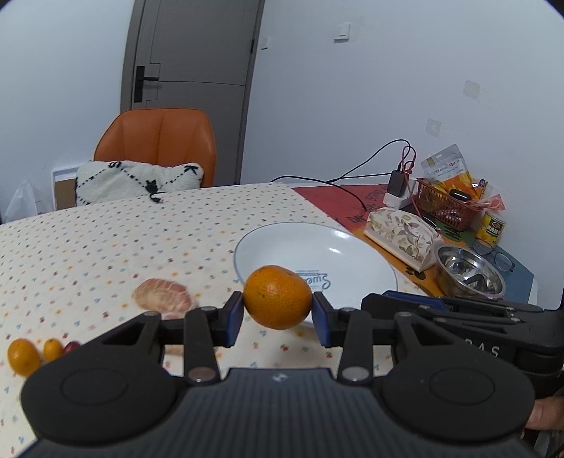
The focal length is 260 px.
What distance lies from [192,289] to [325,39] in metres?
1.29

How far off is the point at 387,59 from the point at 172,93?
1274 mm

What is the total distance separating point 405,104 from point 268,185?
2.030ft

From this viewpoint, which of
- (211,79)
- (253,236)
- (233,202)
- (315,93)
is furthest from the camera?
(211,79)

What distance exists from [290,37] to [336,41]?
40.3 cm

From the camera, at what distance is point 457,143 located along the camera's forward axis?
664 mm

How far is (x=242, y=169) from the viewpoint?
192.2 centimetres

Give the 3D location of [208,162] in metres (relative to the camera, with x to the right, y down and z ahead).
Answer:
(-0.244, -0.248, 0.850)

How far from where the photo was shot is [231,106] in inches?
65.18

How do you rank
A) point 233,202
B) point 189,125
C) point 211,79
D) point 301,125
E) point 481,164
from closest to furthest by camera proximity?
point 233,202 < point 481,164 < point 189,125 < point 301,125 < point 211,79

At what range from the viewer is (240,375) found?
60 mm

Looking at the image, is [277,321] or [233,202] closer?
[277,321]

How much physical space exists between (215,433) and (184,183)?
0.85m

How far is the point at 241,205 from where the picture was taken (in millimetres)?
517

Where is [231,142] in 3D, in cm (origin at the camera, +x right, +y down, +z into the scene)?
(-35.2, -67.3, 180.4)

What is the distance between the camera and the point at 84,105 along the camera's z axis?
3.625ft

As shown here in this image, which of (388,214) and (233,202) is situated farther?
(233,202)

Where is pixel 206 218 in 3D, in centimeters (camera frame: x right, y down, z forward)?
(-13.2, -3.0, 45.9)

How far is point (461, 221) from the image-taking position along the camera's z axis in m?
0.60

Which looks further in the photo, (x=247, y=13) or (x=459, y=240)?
(x=247, y=13)

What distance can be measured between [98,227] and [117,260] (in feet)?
0.39

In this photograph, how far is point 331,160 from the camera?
1169 mm

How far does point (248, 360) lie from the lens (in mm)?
228
